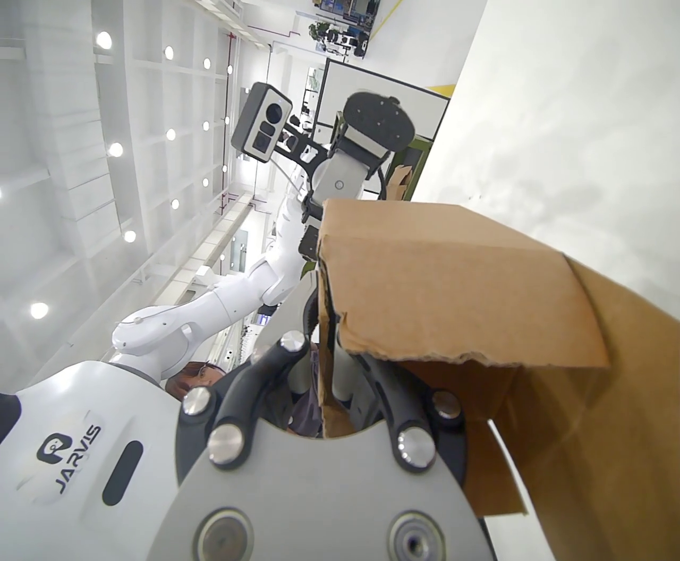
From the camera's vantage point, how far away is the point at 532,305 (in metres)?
0.071

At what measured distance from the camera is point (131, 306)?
15.327 feet

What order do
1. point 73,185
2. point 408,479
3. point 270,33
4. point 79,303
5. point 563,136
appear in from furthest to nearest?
point 270,33 > point 79,303 > point 73,185 > point 563,136 > point 408,479

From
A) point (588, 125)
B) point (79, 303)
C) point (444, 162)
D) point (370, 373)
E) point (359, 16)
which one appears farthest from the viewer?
point (359, 16)

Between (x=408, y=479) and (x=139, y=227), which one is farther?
(x=139, y=227)

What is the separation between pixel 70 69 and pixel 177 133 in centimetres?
221.4

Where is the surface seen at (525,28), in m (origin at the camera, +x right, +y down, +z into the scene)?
(0.256, -0.308, 0.290)

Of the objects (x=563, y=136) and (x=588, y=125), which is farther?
(x=563, y=136)

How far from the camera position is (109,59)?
3491 millimetres

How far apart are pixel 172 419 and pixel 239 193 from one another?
7246 mm

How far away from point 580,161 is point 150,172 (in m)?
6.084

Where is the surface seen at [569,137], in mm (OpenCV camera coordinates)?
(236, -125, 224)

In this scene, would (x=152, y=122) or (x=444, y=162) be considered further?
(x=152, y=122)

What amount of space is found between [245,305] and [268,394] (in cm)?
45.0

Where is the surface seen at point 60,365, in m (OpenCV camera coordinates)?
(-4.013, 1.501, 3.482)

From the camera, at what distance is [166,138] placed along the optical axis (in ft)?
16.215

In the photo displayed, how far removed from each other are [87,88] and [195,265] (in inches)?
142.33

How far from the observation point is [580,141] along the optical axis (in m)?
0.212

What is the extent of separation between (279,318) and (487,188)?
35.6cm

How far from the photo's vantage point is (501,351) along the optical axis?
0.064m

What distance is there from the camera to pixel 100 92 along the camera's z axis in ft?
11.975

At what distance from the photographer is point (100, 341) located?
13.435 feet

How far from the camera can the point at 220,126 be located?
6.550 meters
